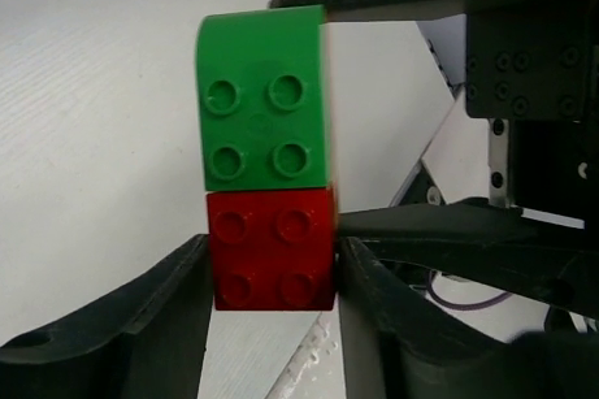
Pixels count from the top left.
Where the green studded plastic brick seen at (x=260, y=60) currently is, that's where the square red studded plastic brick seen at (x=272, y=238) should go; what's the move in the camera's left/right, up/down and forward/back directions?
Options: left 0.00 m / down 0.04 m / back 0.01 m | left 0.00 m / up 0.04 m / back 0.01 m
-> left 0.00 m / up 0.04 m / back 0.01 m
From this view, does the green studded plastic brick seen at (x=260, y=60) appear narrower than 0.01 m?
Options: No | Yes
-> No
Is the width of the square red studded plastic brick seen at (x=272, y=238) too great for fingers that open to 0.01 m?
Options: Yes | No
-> Yes
